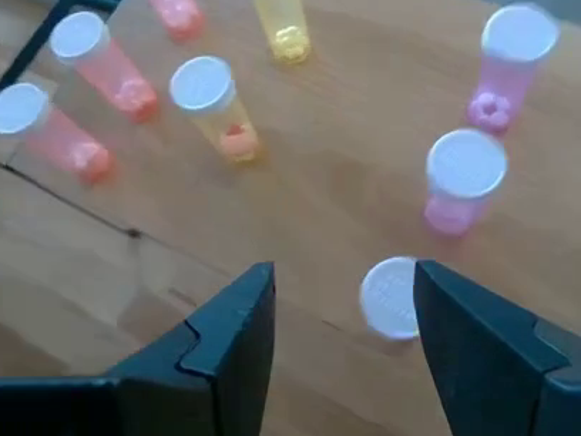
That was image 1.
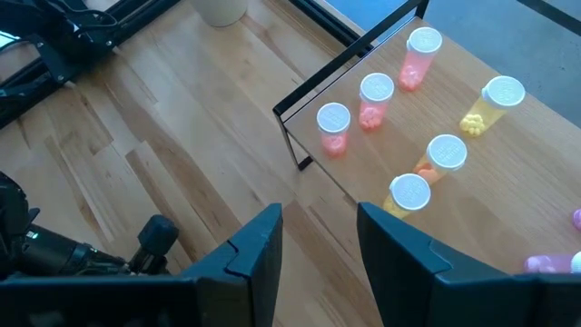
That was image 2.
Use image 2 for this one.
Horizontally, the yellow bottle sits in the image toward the right.
